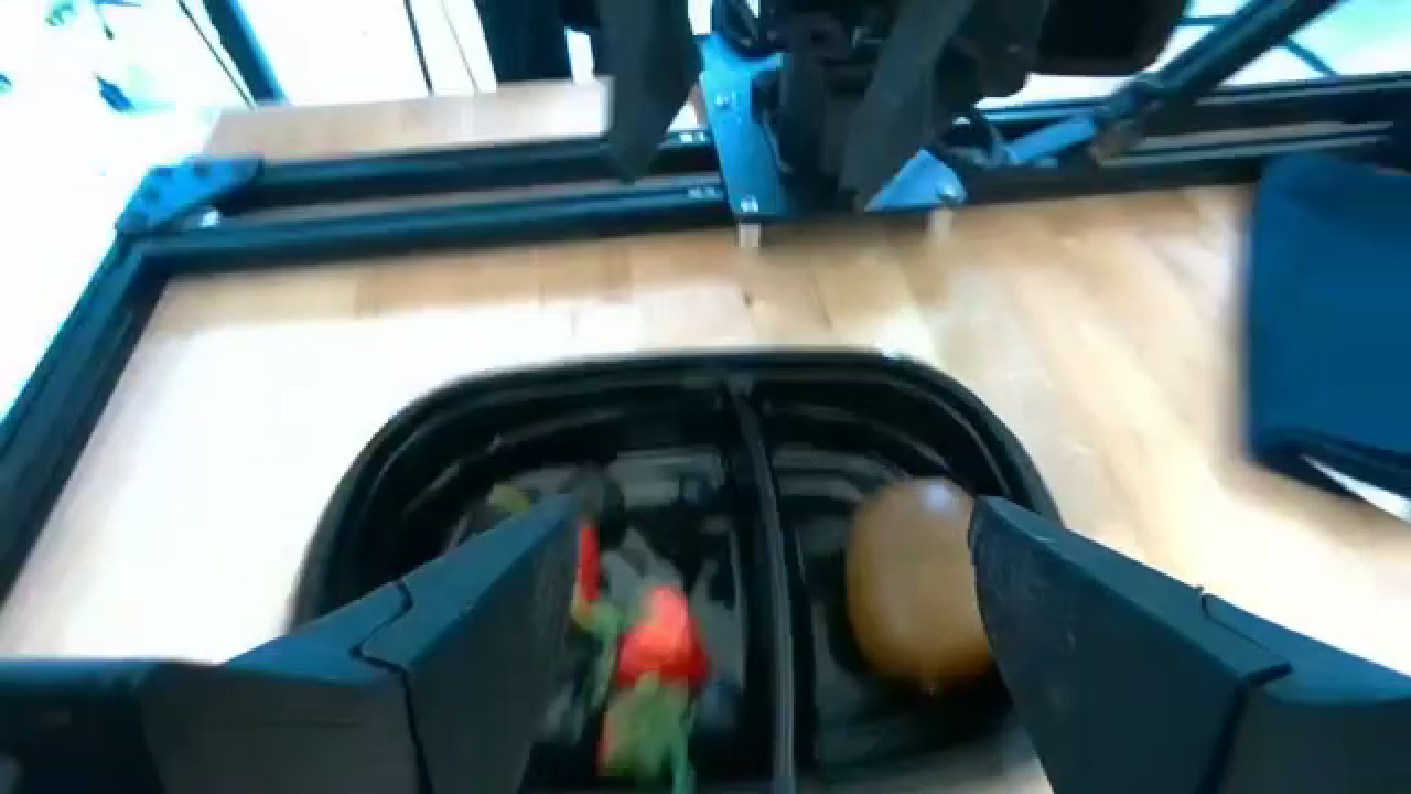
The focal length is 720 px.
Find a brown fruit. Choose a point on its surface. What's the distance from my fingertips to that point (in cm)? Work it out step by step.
Where the fingertips would meet: at (778, 528), depth ≈ 11.0 cm
Brown fruit: at (913, 609), depth ≈ 21.7 cm
Ahead = object depth - fingertip depth = 21.7 - 11.0 = 10.7 cm
Right of the fingertips ≈ 5.1 cm
Down from the fingertips ≈ 4.4 cm
Distance = √(ahead² + right² + down²) = √(10.7² + 5.1² + 4.4²) = 12.6 cm
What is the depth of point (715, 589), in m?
0.264
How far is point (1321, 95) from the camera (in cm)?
43.8
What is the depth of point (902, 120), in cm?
16.9
